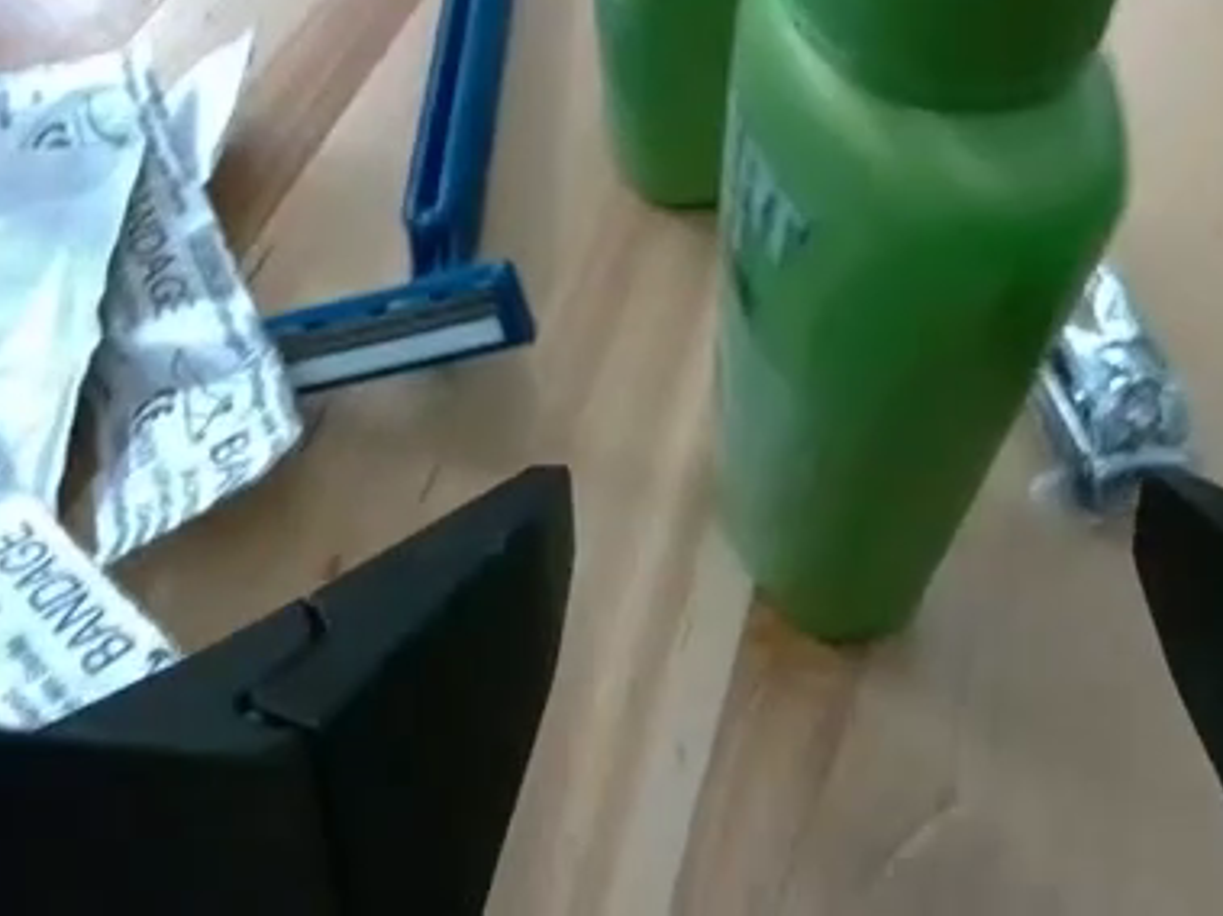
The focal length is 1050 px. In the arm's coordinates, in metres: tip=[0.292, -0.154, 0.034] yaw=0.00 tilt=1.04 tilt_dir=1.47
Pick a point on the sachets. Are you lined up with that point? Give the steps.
Sachets: at (40, 369)
Going straight down, the gripper lands at: (851, 526)
Offset right in the picture: about -0.100 m
Offset up in the picture: about 0.027 m
Picture right, in the arm's axes = (cos(yaw), sin(yaw)) = (cos(0.00), sin(0.00)) = (1.000, 0.000)
Picture up, in the arm's axes = (-sin(yaw), cos(yaw)) = (0.000, 1.000)
Move = offset right * picture right + offset up * picture up = -0.100 * (1.000, 0.000) + 0.027 * (0.000, 1.000) = (-0.100, 0.027) m
Target = tip + move = (0.292, -0.154) + (-0.100, 0.027) = (0.192, -0.127) m
Distance to move = sqrt((-0.100)^2 + 0.027^2) = 0.104 m
Lined up (within 0.02 m)? 0.104 >= 0.02, so no
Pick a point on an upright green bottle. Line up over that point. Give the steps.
Upright green bottle: at (927, 175)
Going straight down, the gripper lands at: (851, 526)
Offset right in the picture: about -0.006 m, ignoring height (the point only appears right of the landing spot because of the viewpoint)
Offset up in the picture: about 0.000 m
Picture right, in the arm's axes = (cos(yaw), sin(yaw)) = (cos(0.00), sin(0.00)) = (1.000, 0.000)
Picture up, in the arm's axes = (-sin(yaw), cos(yaw)) = (0.000, 1.000)
Move = offset right * picture right + offset up * picture up = -0.006 * (1.000, 0.000) + 0.000 * (0.000, 1.000) = (-0.006, 0.000) m
Target = tip + move = (0.292, -0.154) + (-0.006, 0.000) = (0.286, -0.154) m
Distance to move = sqrt((-0.006)^2 + 0.000^2) = 0.006 m
Already lined up (within 0.02 m)? 0.006 < 0.02, so yes
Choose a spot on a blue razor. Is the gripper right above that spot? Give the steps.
Blue razor: at (440, 140)
Going straight down, the gripper lands at: (851, 526)
Offset right in the picture: about -0.057 m
Offset up in the picture: about 0.075 m
Picture right, in the arm's axes = (cos(yaw), sin(yaw)) = (cos(0.00), sin(0.00)) = (1.000, 0.000)
Picture up, in the arm's axes = (-sin(yaw), cos(yaw)) = (0.000, 1.000)
Move = offset right * picture right + offset up * picture up = -0.057 * (1.000, 0.000) + 0.075 * (0.000, 1.000) = (-0.057, 0.075) m
Target = tip + move = (0.292, -0.154) + (-0.057, 0.075) = (0.235, -0.079) m
Distance to move = sqrt((-0.057)^2 + 0.075^2) = 0.094 m
Lined up (within 0.02 m)? 0.094 >= 0.02, so no
